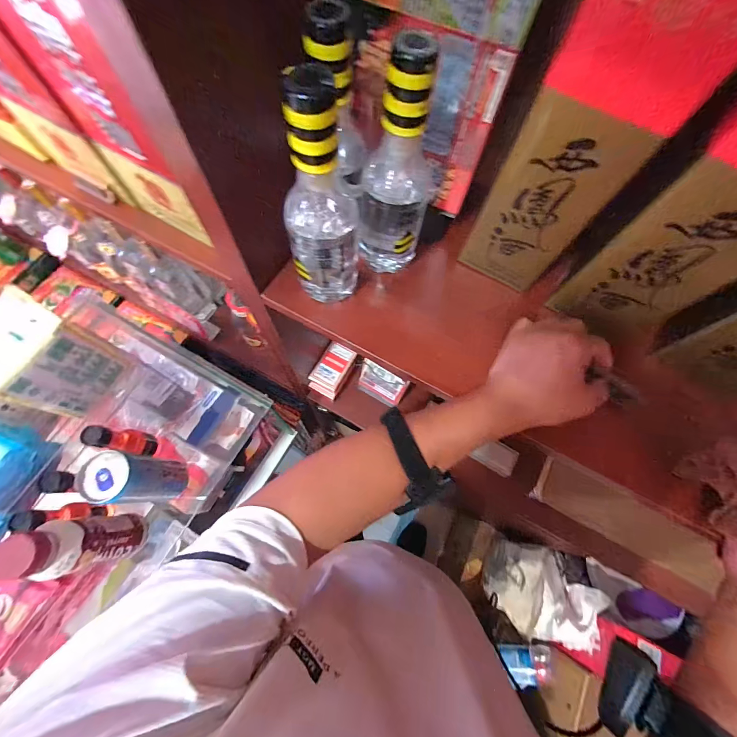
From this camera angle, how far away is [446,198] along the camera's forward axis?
0.38m

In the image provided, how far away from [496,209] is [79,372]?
1.608 ft

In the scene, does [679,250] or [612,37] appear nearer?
[612,37]

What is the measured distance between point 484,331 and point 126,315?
93.5 centimetres

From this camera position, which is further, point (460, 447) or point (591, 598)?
point (591, 598)

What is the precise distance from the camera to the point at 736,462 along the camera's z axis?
28.4cm

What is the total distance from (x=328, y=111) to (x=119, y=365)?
406 millimetres

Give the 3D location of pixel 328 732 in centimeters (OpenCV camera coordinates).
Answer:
(-2.1, 18.7, 17.2)

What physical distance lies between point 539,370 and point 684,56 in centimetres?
21.5

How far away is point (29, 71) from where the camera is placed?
288mm

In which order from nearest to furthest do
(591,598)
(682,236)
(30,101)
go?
1. (682,236)
2. (30,101)
3. (591,598)

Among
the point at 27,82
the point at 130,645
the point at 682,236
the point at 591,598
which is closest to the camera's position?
the point at 130,645

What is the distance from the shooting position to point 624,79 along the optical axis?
21.2cm

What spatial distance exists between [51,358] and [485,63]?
1.596 feet

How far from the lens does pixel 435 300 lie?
406mm

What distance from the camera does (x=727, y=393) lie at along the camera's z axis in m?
0.34

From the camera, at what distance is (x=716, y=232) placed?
245 mm

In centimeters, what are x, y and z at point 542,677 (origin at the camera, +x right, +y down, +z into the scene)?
(35.2, 62.5, 68.0)

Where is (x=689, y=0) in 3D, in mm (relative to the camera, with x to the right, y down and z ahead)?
(165, -189, 173)

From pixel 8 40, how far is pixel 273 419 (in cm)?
62.9

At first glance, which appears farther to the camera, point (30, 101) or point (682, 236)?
point (30, 101)

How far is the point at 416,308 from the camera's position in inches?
15.92

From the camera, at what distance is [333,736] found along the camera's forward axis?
6.76 inches
